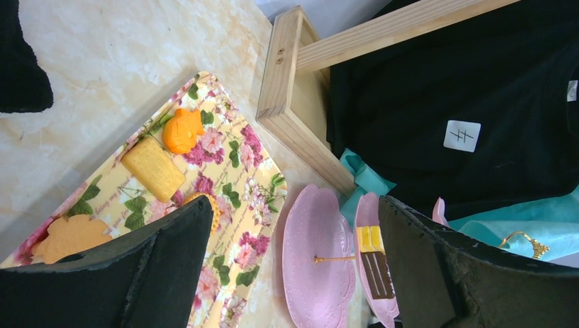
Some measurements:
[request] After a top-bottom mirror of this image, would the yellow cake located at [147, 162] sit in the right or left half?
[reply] left
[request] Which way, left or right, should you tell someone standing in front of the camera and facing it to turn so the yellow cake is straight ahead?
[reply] right
